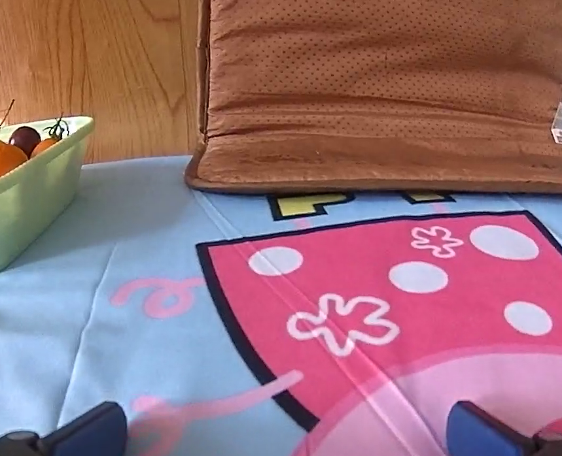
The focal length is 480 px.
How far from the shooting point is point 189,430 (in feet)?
0.478

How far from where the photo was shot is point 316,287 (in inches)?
8.59

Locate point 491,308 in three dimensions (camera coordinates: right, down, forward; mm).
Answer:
(94, 34, 202)

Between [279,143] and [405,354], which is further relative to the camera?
[279,143]

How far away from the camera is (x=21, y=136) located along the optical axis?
0.969 ft

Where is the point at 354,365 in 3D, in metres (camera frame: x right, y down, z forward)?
(0.027, 0.050, 0.172)

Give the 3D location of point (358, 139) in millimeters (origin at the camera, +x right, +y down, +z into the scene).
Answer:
(66, -77, 410)

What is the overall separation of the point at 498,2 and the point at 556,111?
13.8cm

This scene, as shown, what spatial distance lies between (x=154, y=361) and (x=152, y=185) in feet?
0.650

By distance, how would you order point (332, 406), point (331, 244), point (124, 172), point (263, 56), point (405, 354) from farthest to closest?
point (263, 56) → point (124, 172) → point (331, 244) → point (405, 354) → point (332, 406)

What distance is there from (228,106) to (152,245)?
21.0 cm

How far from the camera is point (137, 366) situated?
17.2cm

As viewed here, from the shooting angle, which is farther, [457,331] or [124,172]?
[124,172]

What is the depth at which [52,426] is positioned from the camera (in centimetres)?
14.4

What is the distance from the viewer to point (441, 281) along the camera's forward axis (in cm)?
22.3

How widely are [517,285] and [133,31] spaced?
14.65 inches

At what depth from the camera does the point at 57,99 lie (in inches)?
16.64

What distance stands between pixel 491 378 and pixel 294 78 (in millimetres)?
327

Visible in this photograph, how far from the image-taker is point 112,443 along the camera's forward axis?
11.5 centimetres

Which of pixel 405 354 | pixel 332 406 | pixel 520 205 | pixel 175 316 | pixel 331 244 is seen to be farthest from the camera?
pixel 520 205

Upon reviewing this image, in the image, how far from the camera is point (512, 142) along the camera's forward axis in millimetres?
423

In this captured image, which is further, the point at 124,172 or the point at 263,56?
the point at 263,56

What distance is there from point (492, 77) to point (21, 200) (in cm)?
42.5
